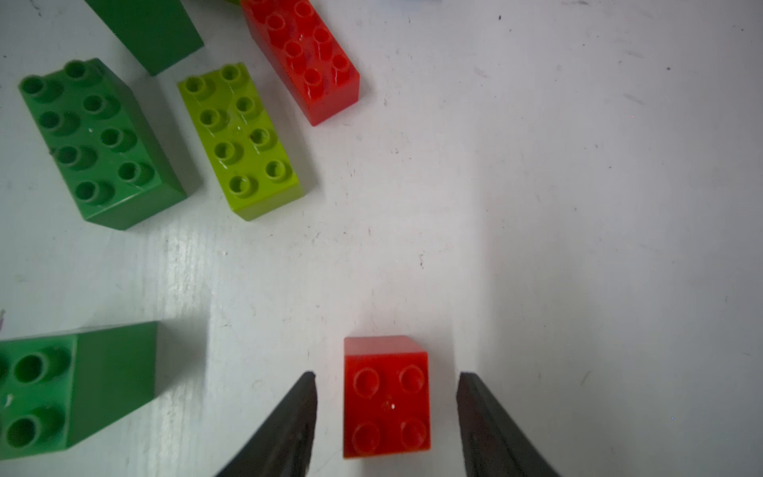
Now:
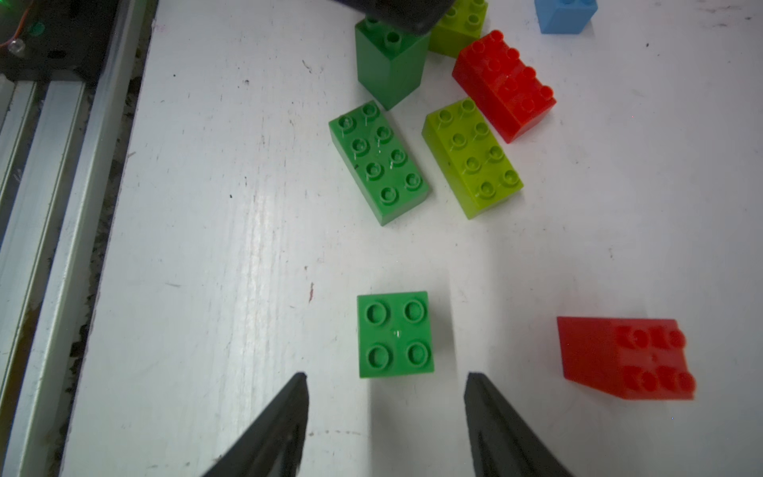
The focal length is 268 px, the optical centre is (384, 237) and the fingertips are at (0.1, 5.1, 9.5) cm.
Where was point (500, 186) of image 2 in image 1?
[262, 181]
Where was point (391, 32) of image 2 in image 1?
out of view
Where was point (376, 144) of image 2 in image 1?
[85, 120]
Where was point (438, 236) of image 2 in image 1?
[202, 242]
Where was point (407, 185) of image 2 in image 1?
[122, 178]
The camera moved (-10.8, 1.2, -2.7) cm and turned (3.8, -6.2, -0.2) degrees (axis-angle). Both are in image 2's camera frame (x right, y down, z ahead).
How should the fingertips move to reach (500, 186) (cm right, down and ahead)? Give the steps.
Match in image 1: (262, 181)
Lens distortion: small
With the camera's turn undone = (262, 181) rotated by (-3.8, 6.2, 0.2) degrees = (297, 201)
Shift in x = 297 - 500 = -203 px
Pixels from centre = 297 - 384 = -87 px
Depth = (focal length * move right - pixels from centre * move ahead) / shift = (268 * (-10.8) - (-87) * (-2.7)) / (-203) = (-2894.4 - 234.9) / (-203) = -3129.3 / (-203) = 15.4 cm
Right of the camera ≈ 6.6 cm
Down from the camera ≈ -2.7 cm
Offset = (right, down, depth) - fingertips = (6.6, -2.7, 15.4) - (0.1, 5.1, 9.5) = (6.5, -7.8, 5.9) cm
Between the fingers? no
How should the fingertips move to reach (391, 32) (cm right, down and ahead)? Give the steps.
Match in image 1: out of view, so can't triangulate
Depth ≈ 15.0 cm
Right of the camera ≈ 0.4 cm
Down from the camera ≈ -10.7 cm
Offset = (right, down, depth) - fingertips = (0.4, -10.7, 15.0) - (0.1, 5.1, 9.5) = (0.3, -15.8, 5.5) cm
Between the fingers? no
